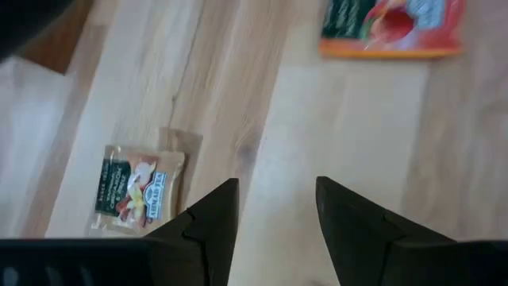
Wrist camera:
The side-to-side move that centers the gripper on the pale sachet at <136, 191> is 99 millimeters left.
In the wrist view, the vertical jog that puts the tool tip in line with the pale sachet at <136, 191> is 42 millimeters down.
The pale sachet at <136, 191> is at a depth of 191 millimeters.
